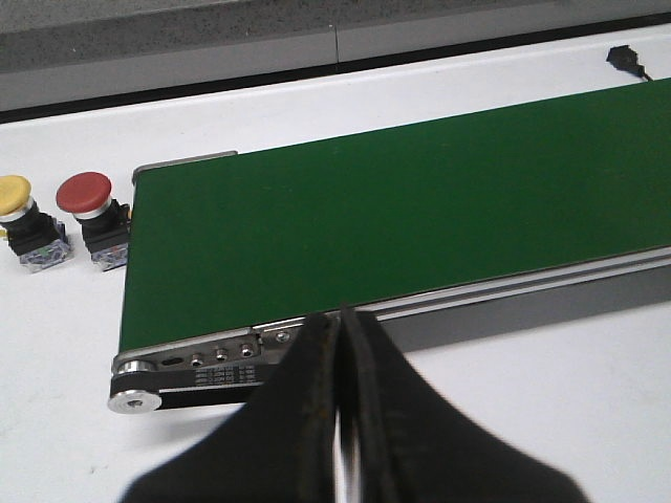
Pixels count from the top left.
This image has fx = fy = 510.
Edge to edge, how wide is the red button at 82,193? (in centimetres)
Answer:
around 3.8 centimeters
